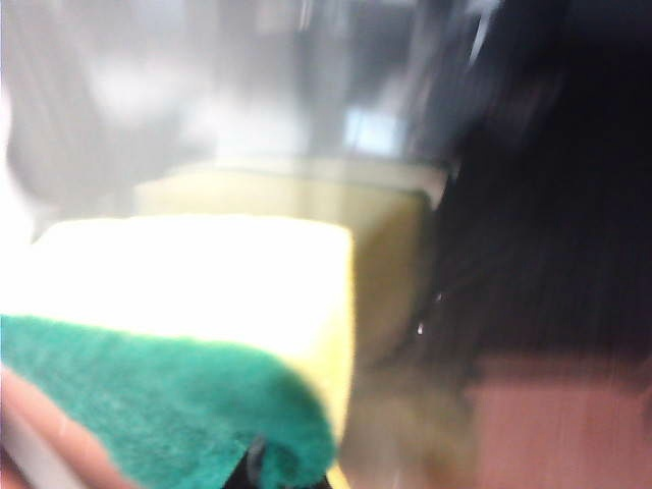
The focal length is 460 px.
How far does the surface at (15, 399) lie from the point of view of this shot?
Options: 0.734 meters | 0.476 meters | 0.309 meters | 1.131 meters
0.476 meters
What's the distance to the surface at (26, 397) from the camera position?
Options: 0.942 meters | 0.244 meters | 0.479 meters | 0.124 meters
0.479 meters
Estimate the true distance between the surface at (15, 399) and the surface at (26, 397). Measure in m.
0.010 meters.
